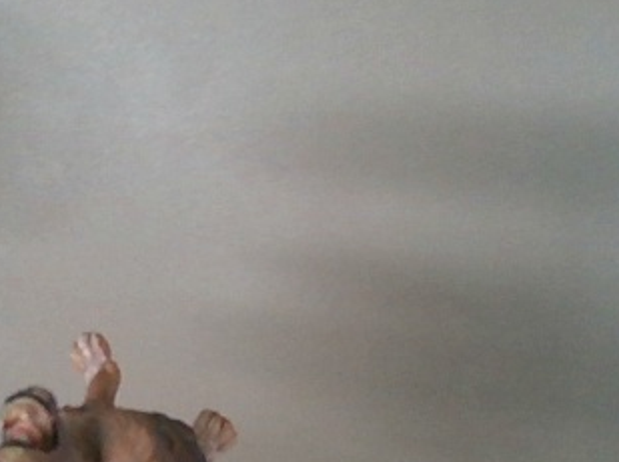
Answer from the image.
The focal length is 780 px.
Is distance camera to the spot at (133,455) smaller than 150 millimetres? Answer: Yes.
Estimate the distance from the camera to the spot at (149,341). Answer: Looks like 359 millimetres.
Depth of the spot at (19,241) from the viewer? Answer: Close to 352 millimetres.
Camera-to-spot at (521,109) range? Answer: Around 347 millimetres.
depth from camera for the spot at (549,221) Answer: 354 millimetres from the camera.
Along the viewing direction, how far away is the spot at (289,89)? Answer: 345 millimetres, roughly.
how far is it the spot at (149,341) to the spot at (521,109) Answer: 193 millimetres or so.
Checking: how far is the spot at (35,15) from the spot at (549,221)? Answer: Somewhere around 243 millimetres.
